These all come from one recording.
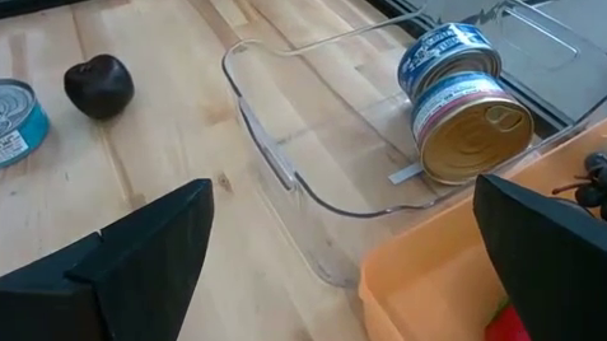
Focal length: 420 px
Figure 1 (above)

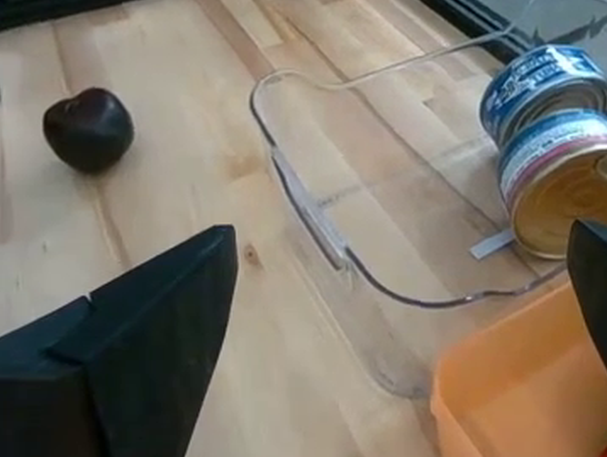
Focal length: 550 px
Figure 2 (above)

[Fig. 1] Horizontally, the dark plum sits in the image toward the left.
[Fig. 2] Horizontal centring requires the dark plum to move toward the right.
